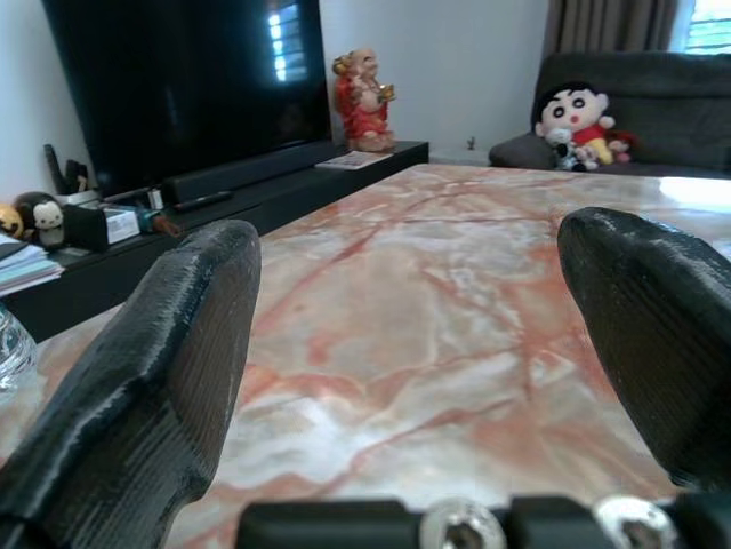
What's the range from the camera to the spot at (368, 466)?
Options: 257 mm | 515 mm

257 mm

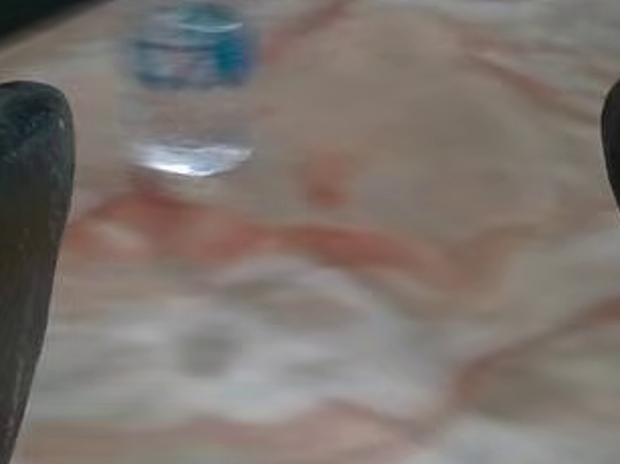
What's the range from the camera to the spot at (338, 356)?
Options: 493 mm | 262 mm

262 mm

